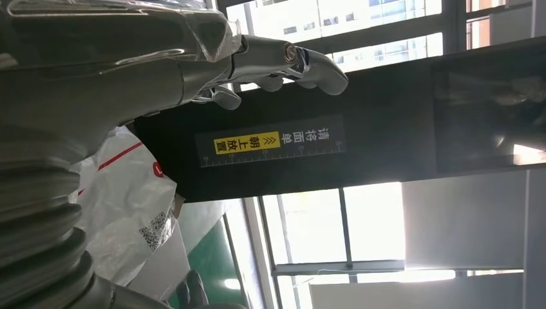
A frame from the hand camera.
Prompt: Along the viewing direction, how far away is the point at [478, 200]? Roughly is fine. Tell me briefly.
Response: The point at [478, 200] appears at a camera distance of 6 ft.

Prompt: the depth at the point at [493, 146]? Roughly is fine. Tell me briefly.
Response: Looking through the camera, the point at [493, 146] is about 1 ft away.

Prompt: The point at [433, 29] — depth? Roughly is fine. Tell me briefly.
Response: From the viewpoint of this photo, the point at [433, 29] is 6 ft away.

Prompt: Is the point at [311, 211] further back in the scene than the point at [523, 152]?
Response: yes

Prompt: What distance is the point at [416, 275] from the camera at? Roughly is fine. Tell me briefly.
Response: The distance between the lens and the point at [416, 275] is 6 ft.

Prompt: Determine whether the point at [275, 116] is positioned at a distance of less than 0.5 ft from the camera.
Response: no

